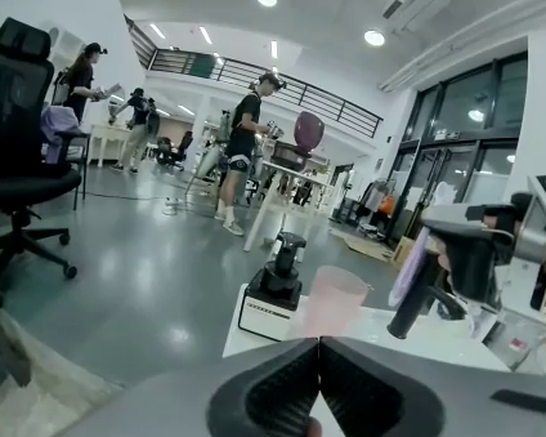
dist the pink cup near (335, 293) to the spot at (421, 110) - 6.1 meters
true distance the spot at (439, 177) to the spot at (368, 83) - 4.2 meters
far object the spot at (182, 249) vs the pink cup near (335, 293) - The spot at (182, 249)
the spot at (402, 306) to the spot at (486, 156) straight line - 3.7 meters
closer to viewer the spot at (486, 156) vs the spot at (204, 134) - The spot at (486, 156)
viewer distance to the spot at (368, 83) - 5.1 meters
which nearer the spot at (439, 177) or the spot at (421, 110) - The spot at (439, 177)
line length the spot at (204, 134) to the spot at (182, 249) - 5.6 meters
